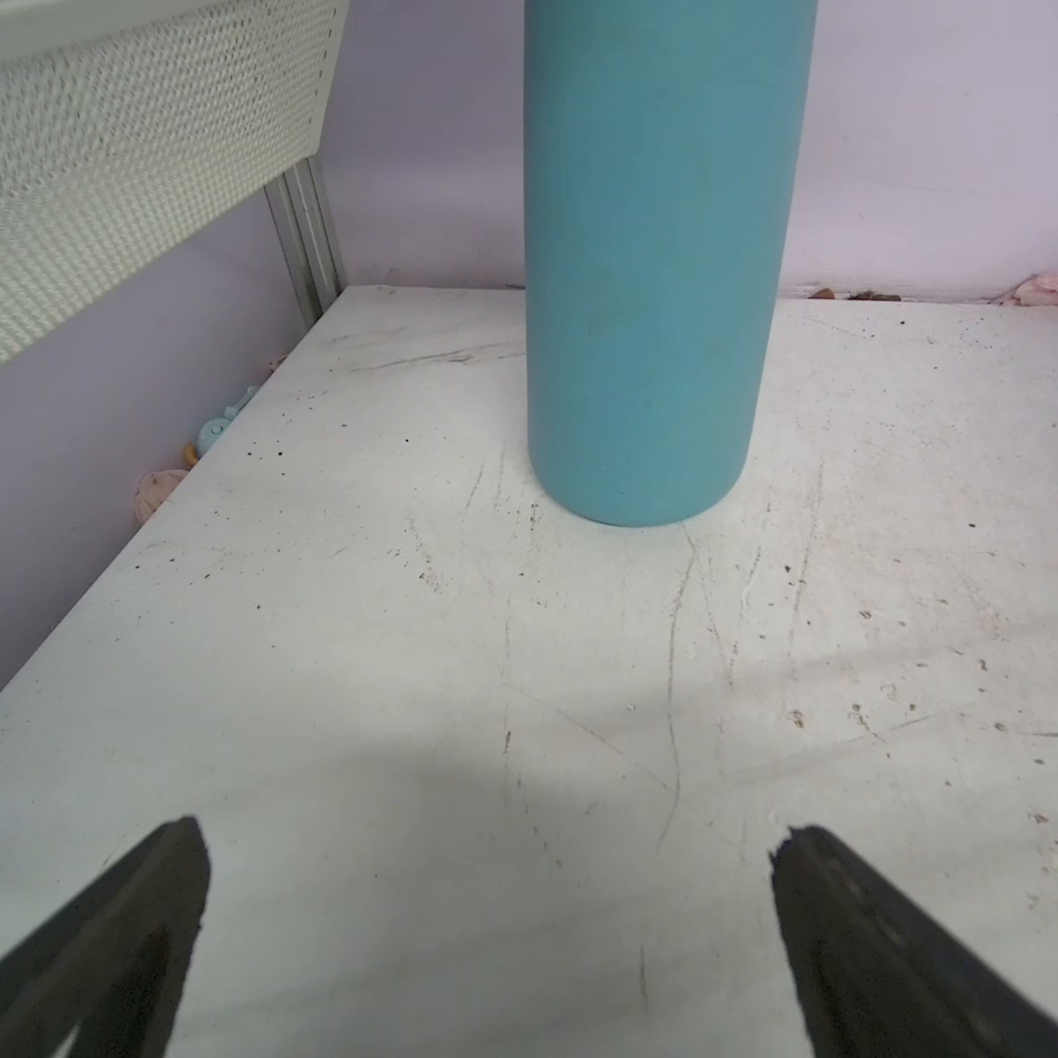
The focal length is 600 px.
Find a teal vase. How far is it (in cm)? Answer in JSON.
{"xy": [663, 85], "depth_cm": 15.6}
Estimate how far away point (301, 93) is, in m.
0.207
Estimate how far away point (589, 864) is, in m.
0.178
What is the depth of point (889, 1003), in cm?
7.7
